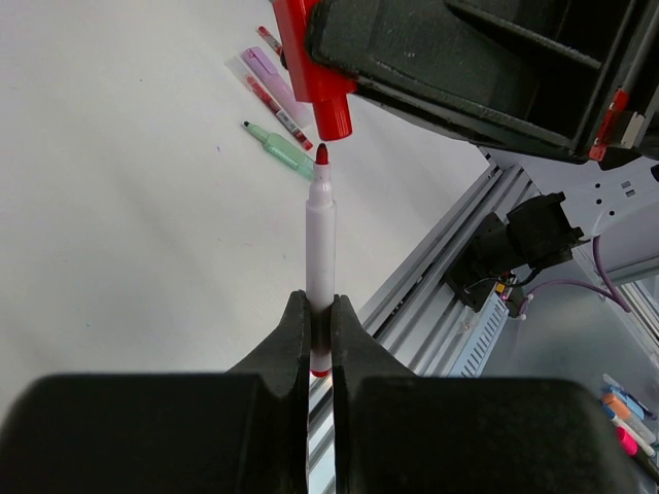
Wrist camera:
Q1. What's the z-distance of the cap seen at <327, 103> from the camera in metres? Digits only.
A1. 0.096

Q2. Out of the spot at <526, 144> and the spot at <442, 373>, which one is the farther away?
A2. spot at <442, 373>

Q3. Depth of the pale green pen seen at <278, 149> from the viewer in metres? Digits only.
A3. 0.454

Q4. Does the spot at <341, 119> lie farther from the camera than the spot at <409, 220>? True or false?
A4. False

